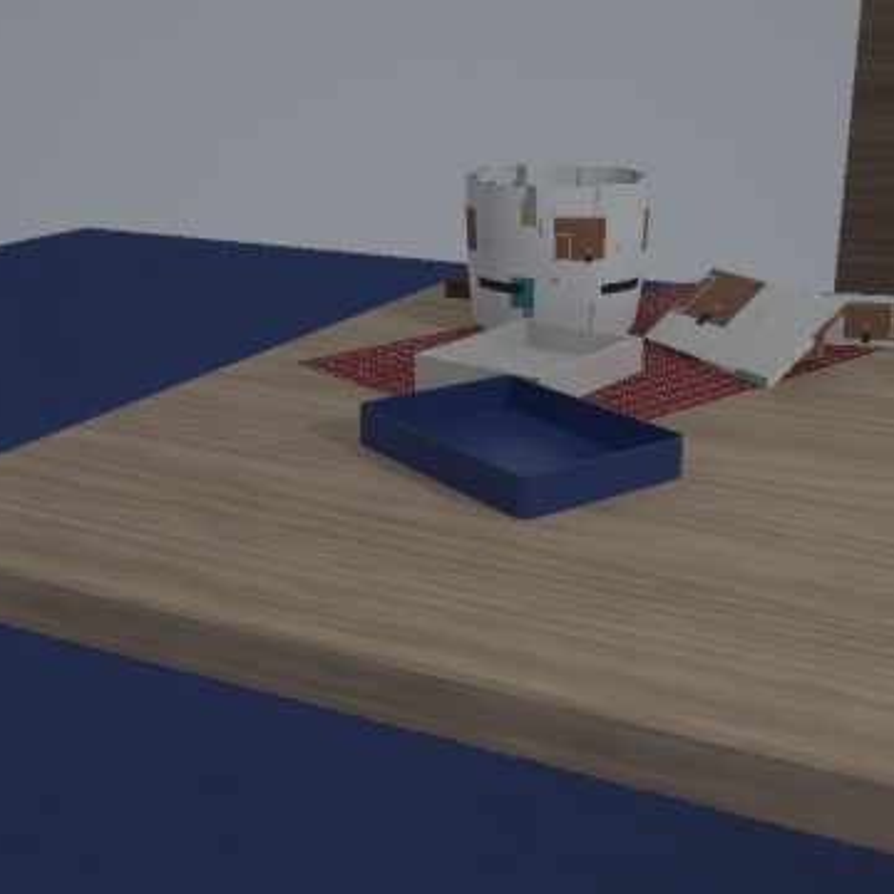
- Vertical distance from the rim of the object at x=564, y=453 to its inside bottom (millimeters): 21
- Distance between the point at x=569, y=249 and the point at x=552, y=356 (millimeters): 78
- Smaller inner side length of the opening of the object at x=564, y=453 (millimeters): 110
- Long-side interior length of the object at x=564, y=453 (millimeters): 151
